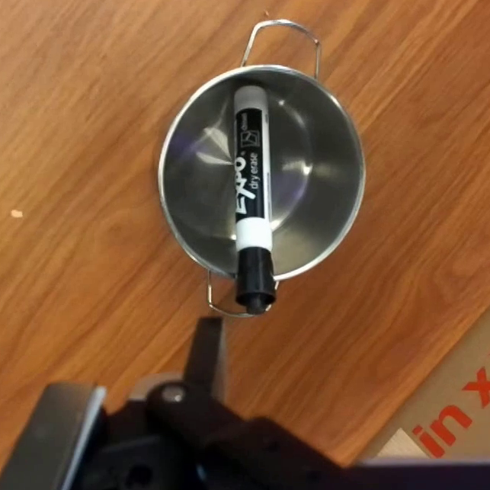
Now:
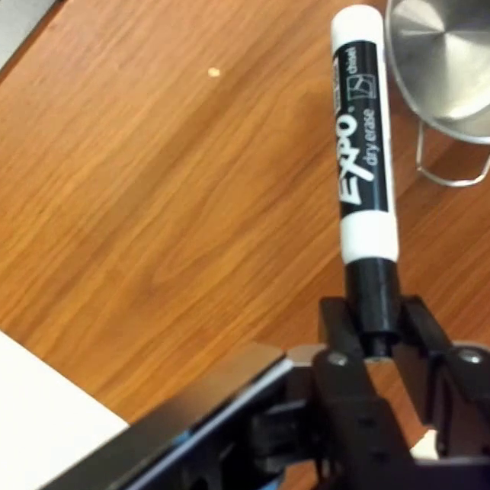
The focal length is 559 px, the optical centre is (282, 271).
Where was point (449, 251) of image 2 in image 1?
[268, 351]
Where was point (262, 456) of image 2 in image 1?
on the gripper
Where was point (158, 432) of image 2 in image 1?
on the gripper
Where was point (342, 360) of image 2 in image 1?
on the gripper
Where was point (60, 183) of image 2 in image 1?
out of view
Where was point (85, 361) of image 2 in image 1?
out of view
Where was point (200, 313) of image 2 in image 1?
hidden
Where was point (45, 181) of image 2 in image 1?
out of view
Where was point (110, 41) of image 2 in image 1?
out of view
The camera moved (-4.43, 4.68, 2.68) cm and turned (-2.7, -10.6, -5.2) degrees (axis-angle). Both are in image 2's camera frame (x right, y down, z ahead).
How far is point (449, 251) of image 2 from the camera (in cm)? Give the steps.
In image 1: (268, 351)
Lens distortion: small
Corrected for the turn = (268, 351) rotated by (2.7, 10.6, 5.2) degrees = (366, 328)
Disparity in x = 366 − 449 = -83 px
Pixels from centre = 366 − 282 = 84 px
Depth = (focal length × move right − pixels from centre × move ahead) ÷ disparity = (559 × (-4.43) − 84 × 2.68) ÷ (-83) = (-2476.37 − 225.12) ÷ (-83) = -2701.49 ÷ (-83) = 32.5 cm
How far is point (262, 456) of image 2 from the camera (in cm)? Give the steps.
In image 1: it moves with the camera, so can't triangulate
Estimated depth ≈ 10.7 cm
